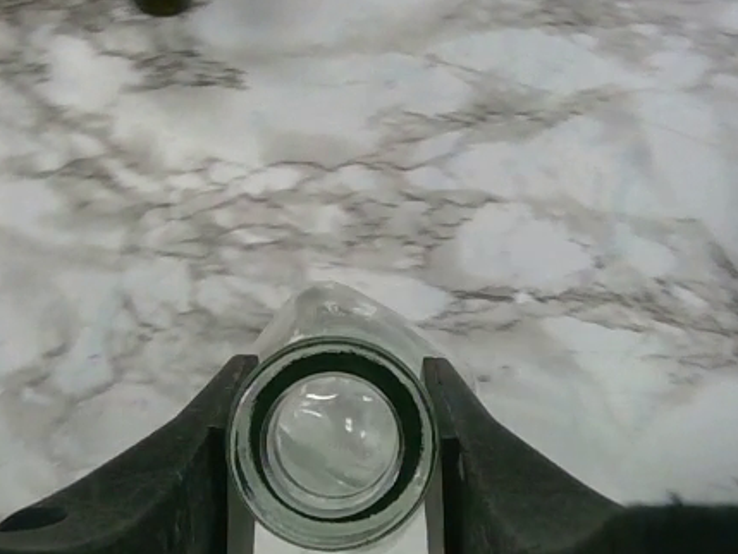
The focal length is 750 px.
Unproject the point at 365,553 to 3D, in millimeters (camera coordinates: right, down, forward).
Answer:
(-2, 140, 378)

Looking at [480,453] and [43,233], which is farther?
[43,233]

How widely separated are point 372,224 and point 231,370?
262 mm

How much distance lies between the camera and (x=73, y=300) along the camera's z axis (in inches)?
16.54

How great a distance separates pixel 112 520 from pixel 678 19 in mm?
383

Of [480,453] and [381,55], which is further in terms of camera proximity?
[381,55]

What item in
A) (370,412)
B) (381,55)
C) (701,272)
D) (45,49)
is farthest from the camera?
(45,49)

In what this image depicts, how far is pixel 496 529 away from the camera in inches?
2.62

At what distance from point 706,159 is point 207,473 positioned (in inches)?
13.27

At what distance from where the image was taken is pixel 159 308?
16.15 inches

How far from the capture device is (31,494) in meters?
0.415

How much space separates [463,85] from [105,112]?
0.204 metres

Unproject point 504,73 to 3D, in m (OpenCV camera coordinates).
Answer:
(0.071, -0.106, 0.386)

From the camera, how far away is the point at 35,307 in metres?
0.424

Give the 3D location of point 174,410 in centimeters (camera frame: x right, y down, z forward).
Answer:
(-10.5, 7.2, 40.4)

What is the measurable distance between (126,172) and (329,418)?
1.107 feet

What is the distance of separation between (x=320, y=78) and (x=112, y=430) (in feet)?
0.733

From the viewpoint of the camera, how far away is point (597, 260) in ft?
1.212

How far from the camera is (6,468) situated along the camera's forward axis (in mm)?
419

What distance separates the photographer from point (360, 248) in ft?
1.287

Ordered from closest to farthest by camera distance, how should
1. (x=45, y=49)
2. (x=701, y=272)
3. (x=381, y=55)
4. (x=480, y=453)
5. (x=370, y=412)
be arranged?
(x=480, y=453) < (x=370, y=412) < (x=701, y=272) < (x=381, y=55) < (x=45, y=49)

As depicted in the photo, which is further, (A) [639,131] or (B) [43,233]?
(B) [43,233]

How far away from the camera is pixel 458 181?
1.266 feet
